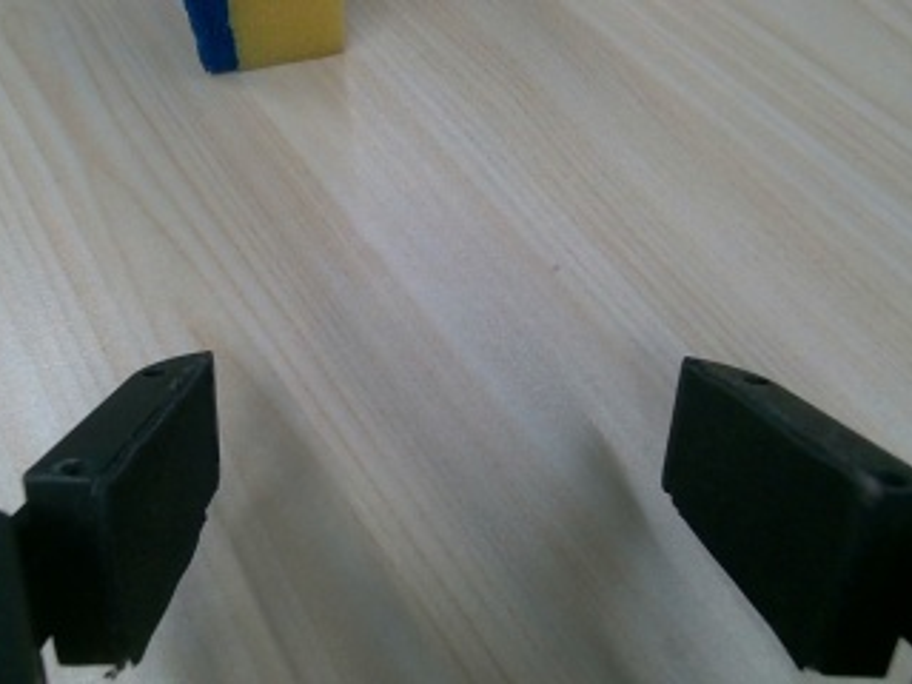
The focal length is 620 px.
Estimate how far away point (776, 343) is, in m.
0.124
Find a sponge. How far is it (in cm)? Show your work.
Position in the image: (255, 35)
Edge pixels: (195, 37), (343, 37)
Span in pixels = 343 - 195 = 148 px
Real span ~ 3.3 cm
Distance = focal length * real span / span in pixels = 620 * 3.3 / 148 = 13.8 cm
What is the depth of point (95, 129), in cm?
14.0
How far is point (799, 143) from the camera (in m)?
0.142
